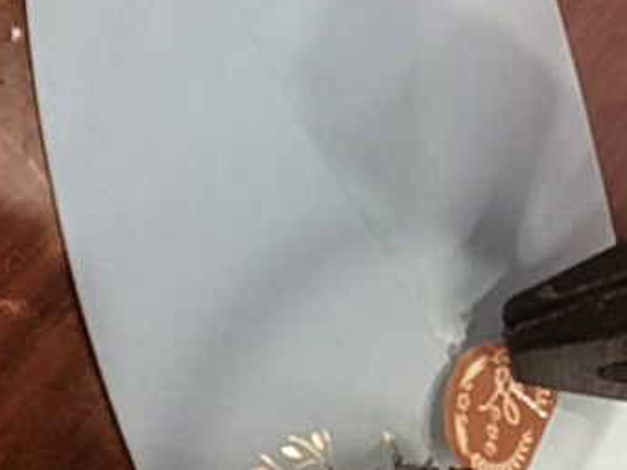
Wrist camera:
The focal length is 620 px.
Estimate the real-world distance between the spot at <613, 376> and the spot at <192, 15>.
0.087 m
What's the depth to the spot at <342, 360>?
0.094 m
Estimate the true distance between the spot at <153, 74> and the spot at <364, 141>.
0.035 m
